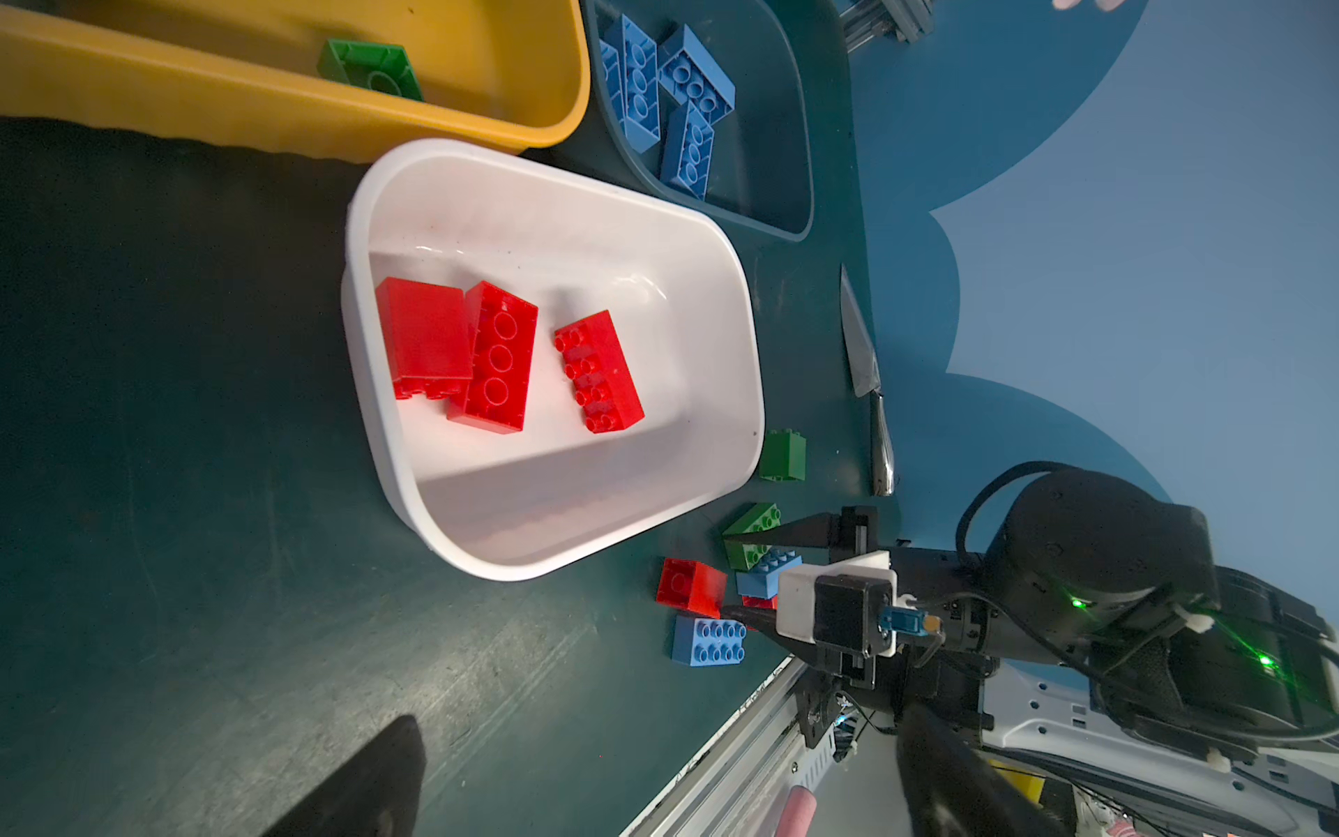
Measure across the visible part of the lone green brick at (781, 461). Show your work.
Real span ≈ 4.4 cm
Opposite edges: (781, 430), (781, 480)
Apparent span = 480 - 430 = 50 px
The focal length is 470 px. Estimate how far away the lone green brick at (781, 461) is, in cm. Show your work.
Distance from the camera = focal length * real span / apparent span = 470 * 4.4 / 50 = 41.4 cm
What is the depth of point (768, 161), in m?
0.413
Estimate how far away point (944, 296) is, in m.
0.663
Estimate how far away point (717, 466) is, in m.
0.331
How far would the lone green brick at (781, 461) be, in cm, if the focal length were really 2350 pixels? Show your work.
Distance from the camera = focal length * real span / apparent span = 2350 * 4.4 / 50 = 206.8 cm
